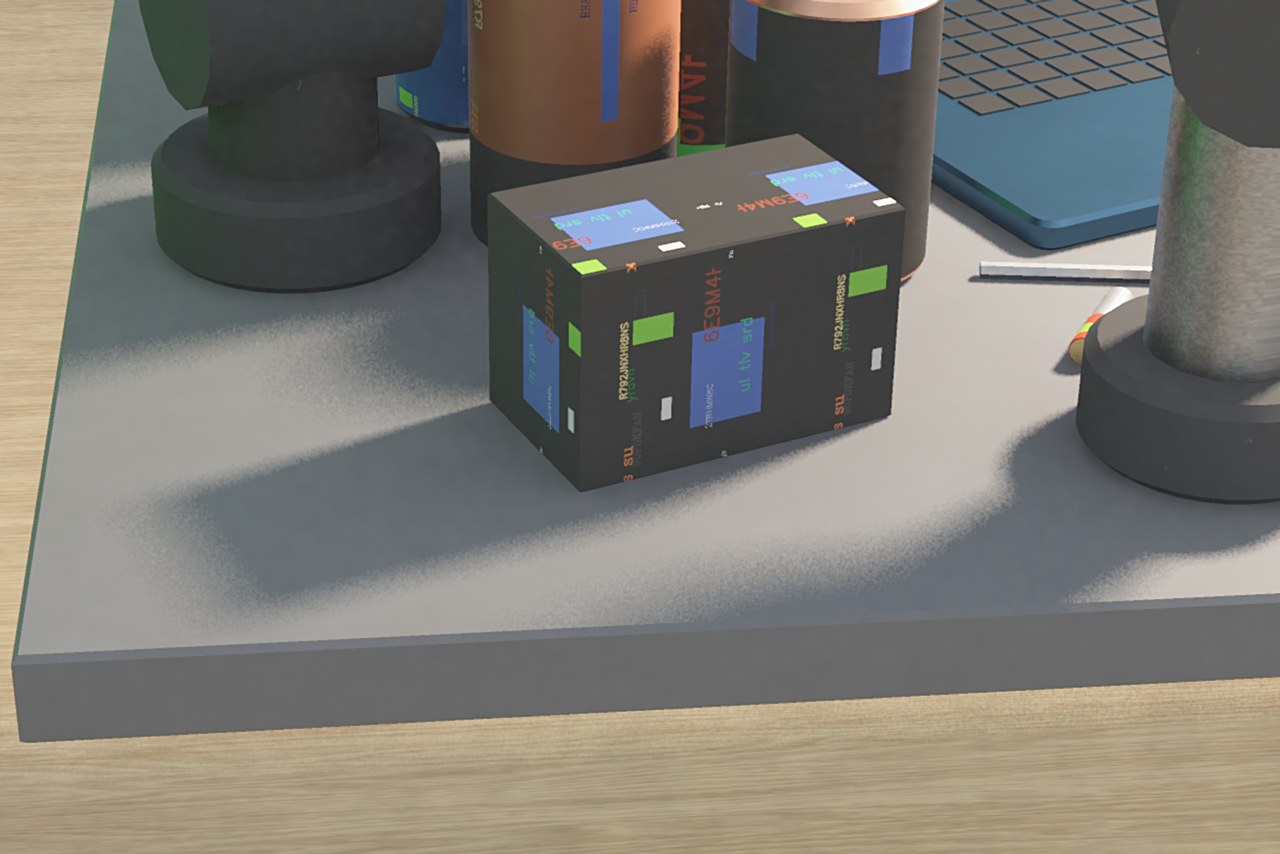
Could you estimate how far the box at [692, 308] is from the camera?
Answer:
That's 0.823 m.
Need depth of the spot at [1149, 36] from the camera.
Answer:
1.153 m or so.
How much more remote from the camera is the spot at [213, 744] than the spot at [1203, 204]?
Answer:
About 1.303 m.
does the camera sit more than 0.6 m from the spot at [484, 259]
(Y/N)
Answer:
Y
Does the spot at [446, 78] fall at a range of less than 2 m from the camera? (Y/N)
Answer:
Y
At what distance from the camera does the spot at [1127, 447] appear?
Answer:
Close to 0.839 m.
